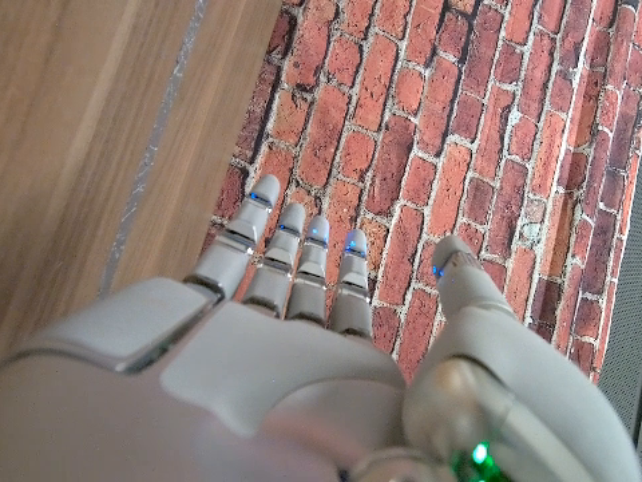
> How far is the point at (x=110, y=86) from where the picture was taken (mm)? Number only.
204
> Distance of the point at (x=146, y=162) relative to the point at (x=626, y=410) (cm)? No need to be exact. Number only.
159
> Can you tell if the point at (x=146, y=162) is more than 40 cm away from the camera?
no
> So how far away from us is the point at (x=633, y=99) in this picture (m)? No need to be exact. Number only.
0.65
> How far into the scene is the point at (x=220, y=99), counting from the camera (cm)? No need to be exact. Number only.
40
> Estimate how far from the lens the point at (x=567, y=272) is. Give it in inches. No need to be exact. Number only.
23
